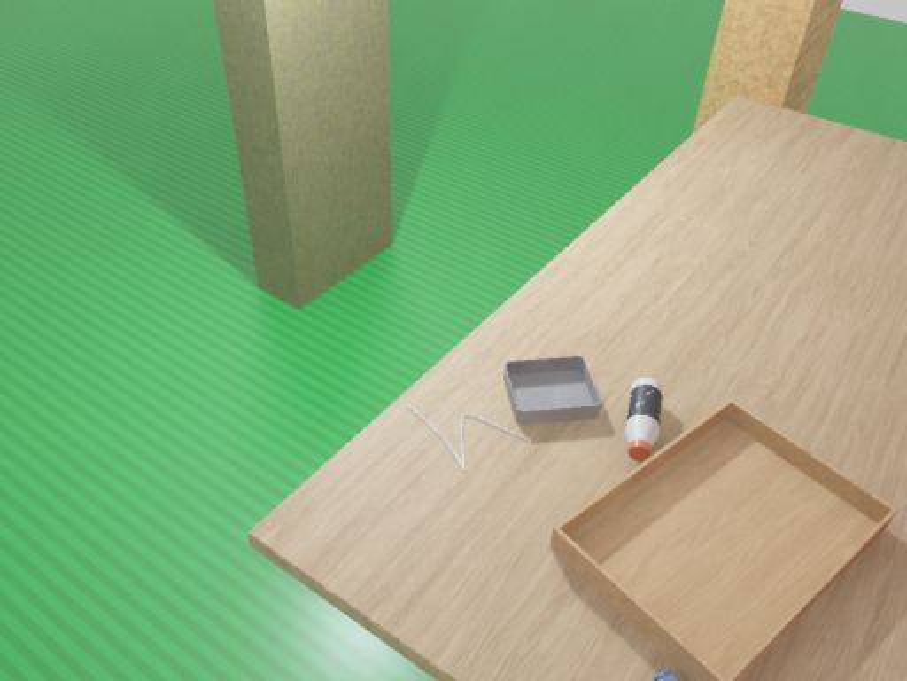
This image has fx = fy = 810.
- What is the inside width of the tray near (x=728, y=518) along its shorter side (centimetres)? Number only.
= 24.0
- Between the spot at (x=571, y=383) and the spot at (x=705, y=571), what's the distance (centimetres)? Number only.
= 35.0
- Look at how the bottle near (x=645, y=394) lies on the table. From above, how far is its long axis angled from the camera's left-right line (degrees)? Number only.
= 75
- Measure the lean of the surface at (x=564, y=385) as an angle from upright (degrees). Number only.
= 90
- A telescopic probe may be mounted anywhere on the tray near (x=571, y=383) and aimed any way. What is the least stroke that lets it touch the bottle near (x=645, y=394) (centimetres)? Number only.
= 4.0
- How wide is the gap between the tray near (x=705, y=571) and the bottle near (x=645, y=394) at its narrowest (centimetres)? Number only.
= 0.8
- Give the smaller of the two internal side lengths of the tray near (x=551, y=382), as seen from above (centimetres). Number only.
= 10.3
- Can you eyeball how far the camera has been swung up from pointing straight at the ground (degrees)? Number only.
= 49
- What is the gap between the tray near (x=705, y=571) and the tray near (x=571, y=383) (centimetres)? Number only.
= 11.5
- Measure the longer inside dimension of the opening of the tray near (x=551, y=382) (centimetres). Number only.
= 12.1
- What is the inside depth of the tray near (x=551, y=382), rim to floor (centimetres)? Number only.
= 2.7
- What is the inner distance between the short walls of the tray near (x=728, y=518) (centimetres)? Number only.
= 34.9
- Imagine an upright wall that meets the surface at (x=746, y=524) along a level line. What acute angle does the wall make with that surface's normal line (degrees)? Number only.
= 0
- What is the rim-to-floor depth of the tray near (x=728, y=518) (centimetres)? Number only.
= 3.4
